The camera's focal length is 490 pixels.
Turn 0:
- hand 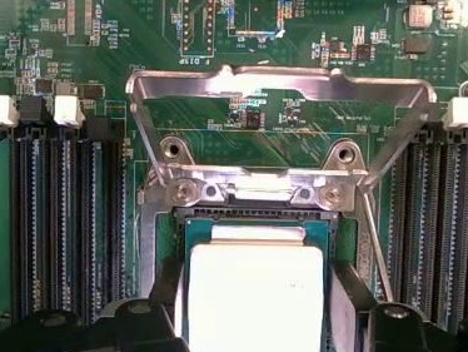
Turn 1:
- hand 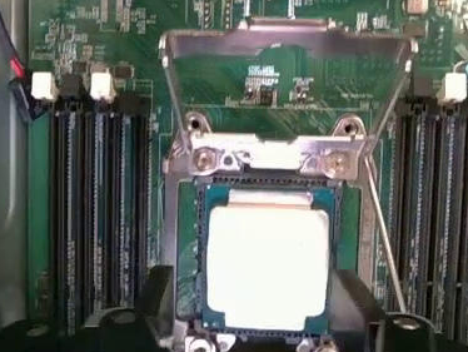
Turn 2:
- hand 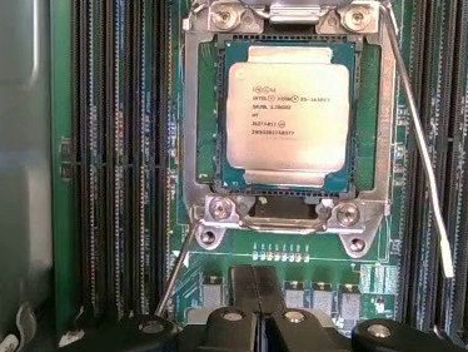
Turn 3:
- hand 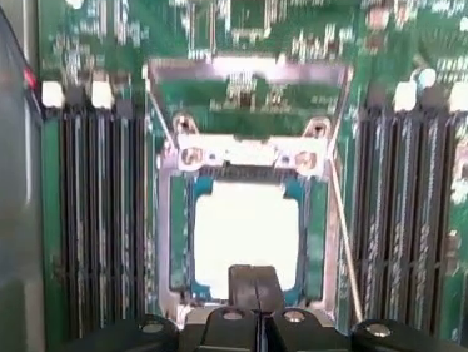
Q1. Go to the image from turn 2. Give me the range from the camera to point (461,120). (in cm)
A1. The camera is 17.9 cm from point (461,120).

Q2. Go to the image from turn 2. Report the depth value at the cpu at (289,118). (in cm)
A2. Its depth is about 17.8 cm.

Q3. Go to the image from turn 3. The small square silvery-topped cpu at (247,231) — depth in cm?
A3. 20.8 cm or so.

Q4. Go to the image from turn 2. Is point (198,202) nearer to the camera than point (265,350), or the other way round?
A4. Point (265,350), I think.

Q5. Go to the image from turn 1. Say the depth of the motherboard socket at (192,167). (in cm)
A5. It's 17.8 cm away.

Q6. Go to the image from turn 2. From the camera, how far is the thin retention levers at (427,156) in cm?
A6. I'd say 18.1 cm.

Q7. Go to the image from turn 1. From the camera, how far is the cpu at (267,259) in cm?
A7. Maybe 17.8 cm.

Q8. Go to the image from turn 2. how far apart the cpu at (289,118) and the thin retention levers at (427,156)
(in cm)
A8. Somewhere around 5.2 cm.

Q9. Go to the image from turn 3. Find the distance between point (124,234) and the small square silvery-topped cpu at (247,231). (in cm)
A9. roughly 5.5 cm

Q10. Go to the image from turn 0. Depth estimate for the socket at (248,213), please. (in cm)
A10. Somewhere near 16.2 cm.

